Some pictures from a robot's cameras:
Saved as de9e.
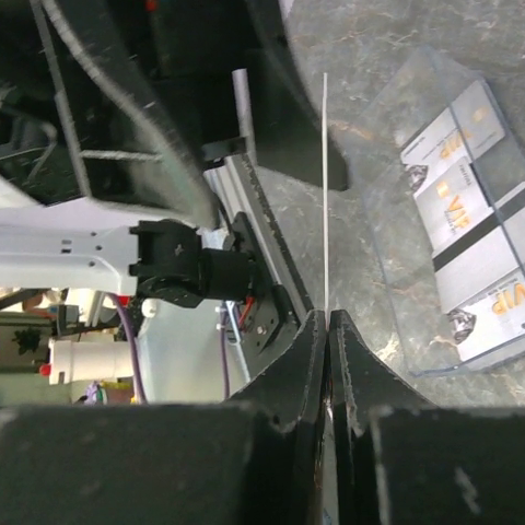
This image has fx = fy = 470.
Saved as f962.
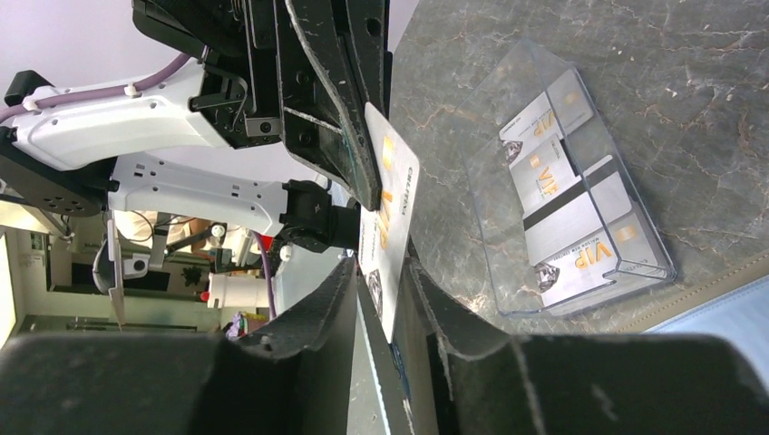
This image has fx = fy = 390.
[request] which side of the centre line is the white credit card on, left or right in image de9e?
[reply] Right.
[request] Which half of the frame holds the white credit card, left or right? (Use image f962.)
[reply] Right.
